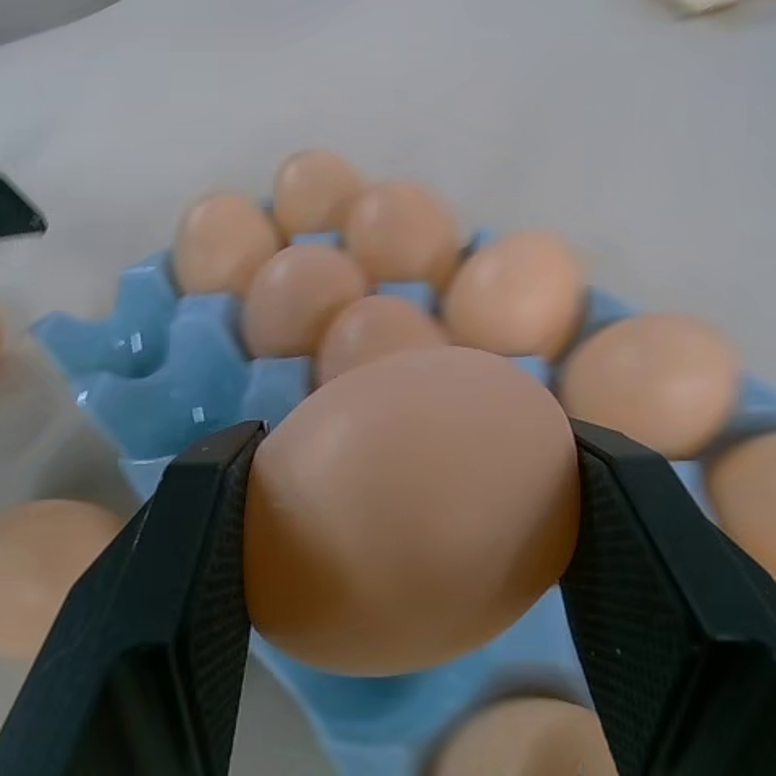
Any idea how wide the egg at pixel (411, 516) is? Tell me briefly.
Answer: A grasp on the egg at pixel (411, 516) requires a jaw opening of about 4.3 centimetres.
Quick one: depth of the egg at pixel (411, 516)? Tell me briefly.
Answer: Measured from the camera, the egg at pixel (411, 516) is 7.7 centimetres away.
